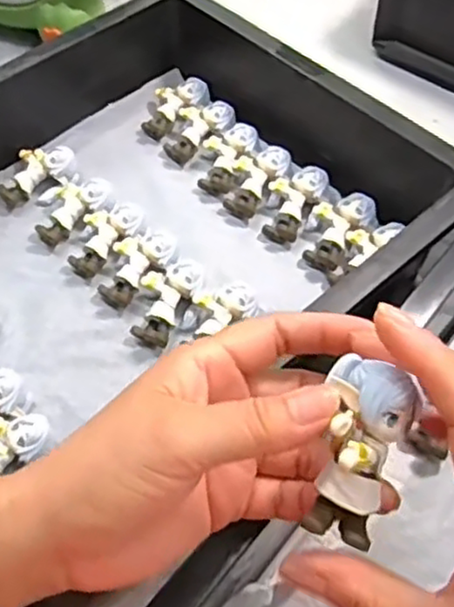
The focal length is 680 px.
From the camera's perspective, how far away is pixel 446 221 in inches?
15.29

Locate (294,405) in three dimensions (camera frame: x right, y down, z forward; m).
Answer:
(0.022, 0.034, 0.231)

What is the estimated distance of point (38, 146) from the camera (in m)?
0.510

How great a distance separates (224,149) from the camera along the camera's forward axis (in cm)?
50.5

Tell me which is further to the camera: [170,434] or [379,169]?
[379,169]

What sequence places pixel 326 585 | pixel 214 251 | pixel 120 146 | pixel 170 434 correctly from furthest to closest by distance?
pixel 120 146, pixel 214 251, pixel 326 585, pixel 170 434

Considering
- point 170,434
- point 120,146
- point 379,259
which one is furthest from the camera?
point 120,146

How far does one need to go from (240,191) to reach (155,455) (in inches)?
12.13

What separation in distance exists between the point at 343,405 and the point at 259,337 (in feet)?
0.143

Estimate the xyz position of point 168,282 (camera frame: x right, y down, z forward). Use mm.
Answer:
(-38, -14, 445)

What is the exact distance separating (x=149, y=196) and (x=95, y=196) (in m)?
0.046

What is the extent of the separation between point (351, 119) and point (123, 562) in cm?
37.4

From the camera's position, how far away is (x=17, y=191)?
49.6 centimetres

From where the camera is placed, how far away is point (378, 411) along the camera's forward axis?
0.231 m

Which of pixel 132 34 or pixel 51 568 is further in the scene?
pixel 132 34

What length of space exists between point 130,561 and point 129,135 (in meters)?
0.370

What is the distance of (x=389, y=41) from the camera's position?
0.590 meters

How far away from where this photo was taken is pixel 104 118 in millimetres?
537

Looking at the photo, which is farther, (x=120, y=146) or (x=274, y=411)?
(x=120, y=146)

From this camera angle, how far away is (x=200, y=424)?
22.0cm

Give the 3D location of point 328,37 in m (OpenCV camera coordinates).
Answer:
(0.093, -0.242, 0.609)

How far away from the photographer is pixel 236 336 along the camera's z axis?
25.8 centimetres

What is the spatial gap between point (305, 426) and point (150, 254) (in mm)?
247
